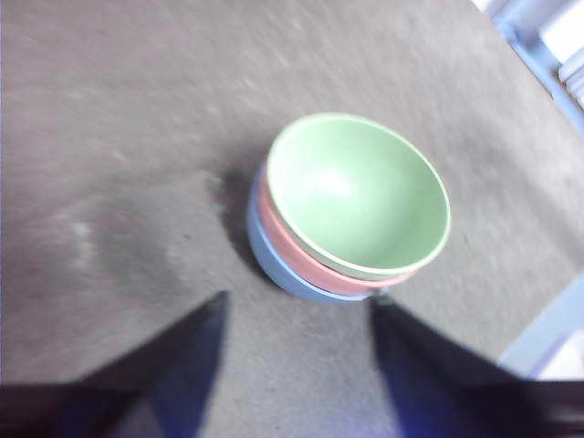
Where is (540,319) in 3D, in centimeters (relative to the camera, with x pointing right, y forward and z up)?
(29.8, 51.4, -12.4)

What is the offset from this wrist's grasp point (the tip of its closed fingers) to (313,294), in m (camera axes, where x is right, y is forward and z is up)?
(0.011, 0.194, -0.032)

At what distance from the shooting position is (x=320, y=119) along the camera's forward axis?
13.71 inches

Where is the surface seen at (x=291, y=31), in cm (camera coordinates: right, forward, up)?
(-1.0, 57.7, 26.1)

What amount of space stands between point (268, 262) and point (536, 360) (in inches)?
14.00

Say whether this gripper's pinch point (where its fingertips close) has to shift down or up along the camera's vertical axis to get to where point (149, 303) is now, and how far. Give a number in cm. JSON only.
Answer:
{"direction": "down", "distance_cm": 3.8}

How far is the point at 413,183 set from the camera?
0.370 m

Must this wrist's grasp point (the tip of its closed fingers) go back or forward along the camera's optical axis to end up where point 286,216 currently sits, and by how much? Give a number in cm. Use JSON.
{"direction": "forward", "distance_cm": 14.9}

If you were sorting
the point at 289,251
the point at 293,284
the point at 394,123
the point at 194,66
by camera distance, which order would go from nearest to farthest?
the point at 289,251 < the point at 293,284 < the point at 194,66 < the point at 394,123

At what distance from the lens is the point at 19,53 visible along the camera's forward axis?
0.379 m

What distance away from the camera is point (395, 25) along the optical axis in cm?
71.7

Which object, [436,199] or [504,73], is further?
[504,73]

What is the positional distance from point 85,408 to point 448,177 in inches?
22.53

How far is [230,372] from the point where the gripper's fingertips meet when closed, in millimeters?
52

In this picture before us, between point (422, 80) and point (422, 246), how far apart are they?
1.402 ft

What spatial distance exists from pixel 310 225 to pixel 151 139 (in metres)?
0.173

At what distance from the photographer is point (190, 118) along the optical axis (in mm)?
429

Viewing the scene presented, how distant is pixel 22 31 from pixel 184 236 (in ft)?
0.836

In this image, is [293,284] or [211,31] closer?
[293,284]

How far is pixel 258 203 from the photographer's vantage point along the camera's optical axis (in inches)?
12.13

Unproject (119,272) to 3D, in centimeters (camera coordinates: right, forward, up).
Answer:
(-13.9, 32.2, -4.1)

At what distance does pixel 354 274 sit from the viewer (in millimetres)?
286

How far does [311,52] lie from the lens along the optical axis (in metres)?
0.575

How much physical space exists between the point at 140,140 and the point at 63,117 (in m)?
0.066

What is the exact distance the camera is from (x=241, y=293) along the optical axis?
35.7cm

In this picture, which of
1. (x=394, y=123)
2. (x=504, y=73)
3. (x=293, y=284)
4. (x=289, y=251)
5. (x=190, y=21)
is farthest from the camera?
(x=504, y=73)

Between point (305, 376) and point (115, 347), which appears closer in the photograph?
point (115, 347)
